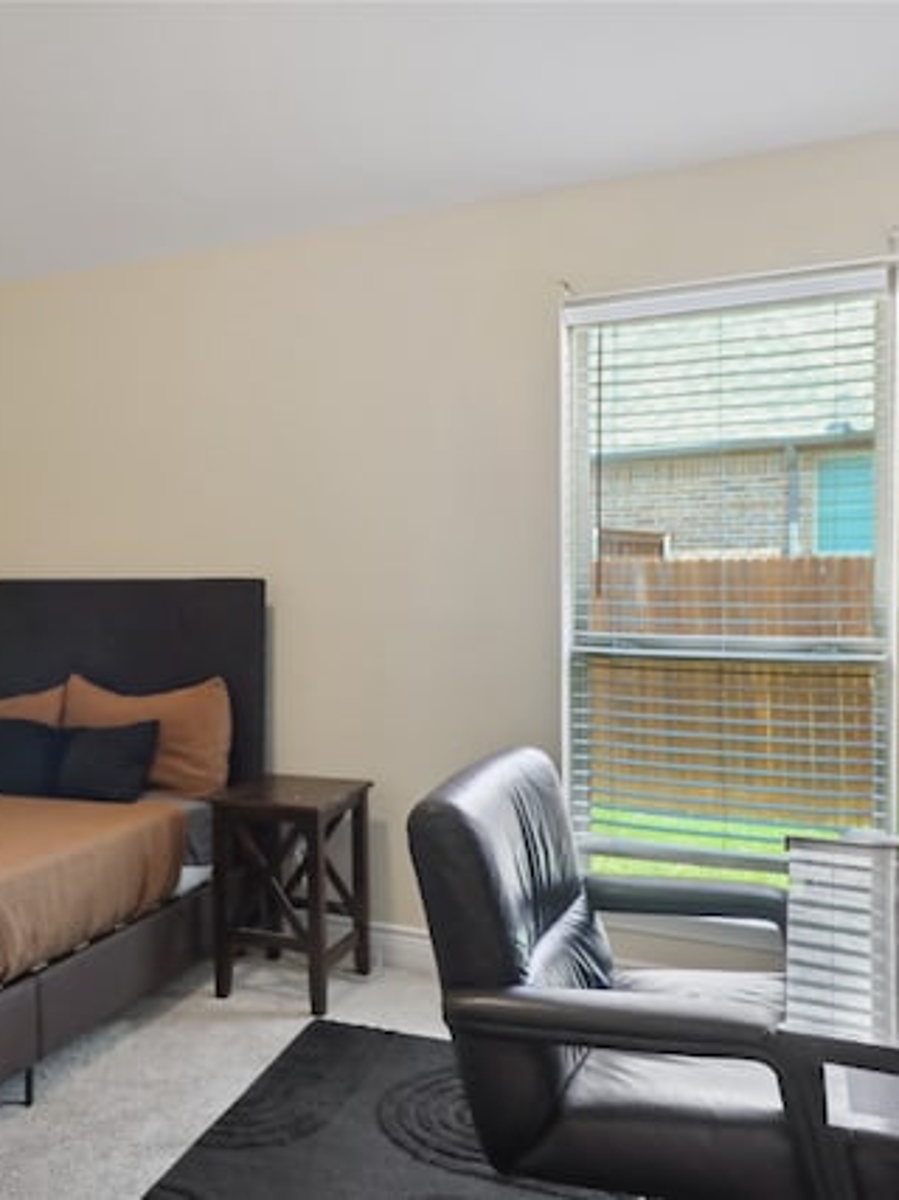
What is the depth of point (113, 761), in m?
3.225
